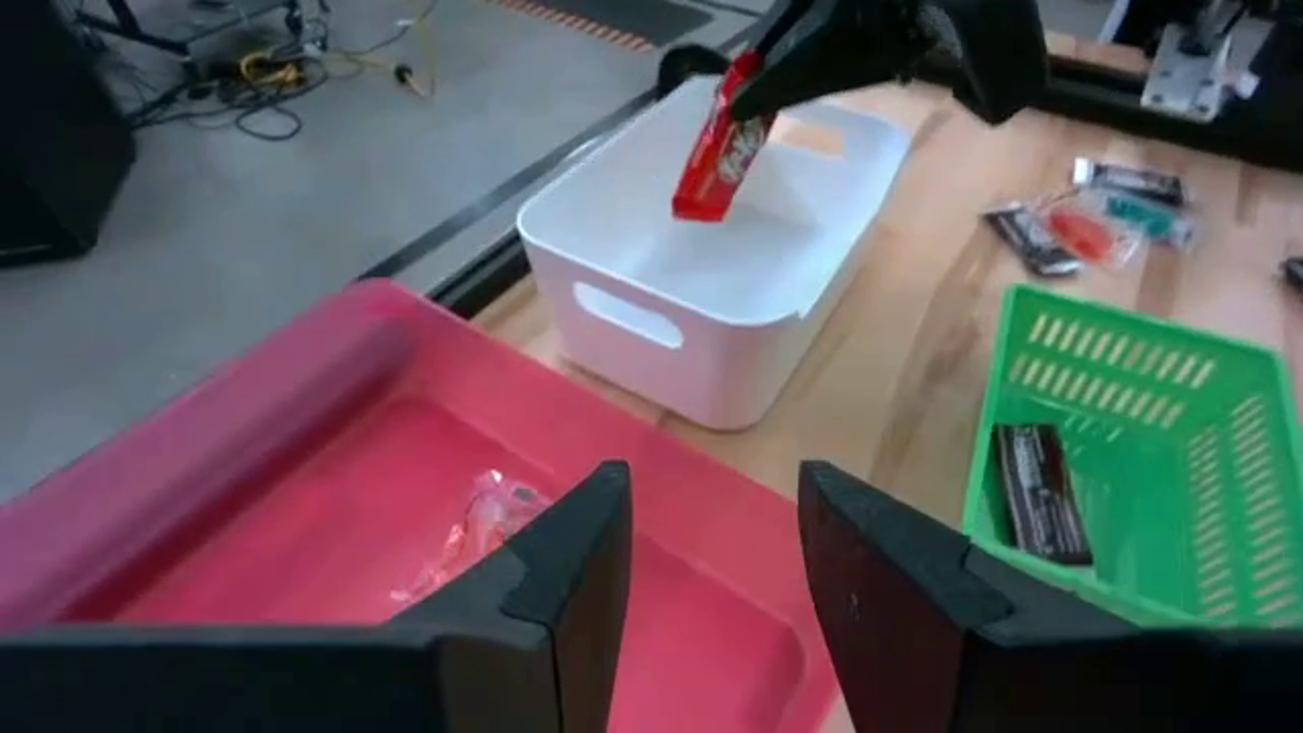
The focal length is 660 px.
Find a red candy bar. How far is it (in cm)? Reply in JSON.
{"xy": [729, 141], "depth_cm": 32.1}
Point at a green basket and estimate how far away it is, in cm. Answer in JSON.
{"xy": [1165, 400], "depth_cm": 30.8}
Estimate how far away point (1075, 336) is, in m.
0.31
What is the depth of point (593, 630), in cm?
7.4
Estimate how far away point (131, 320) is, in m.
1.65
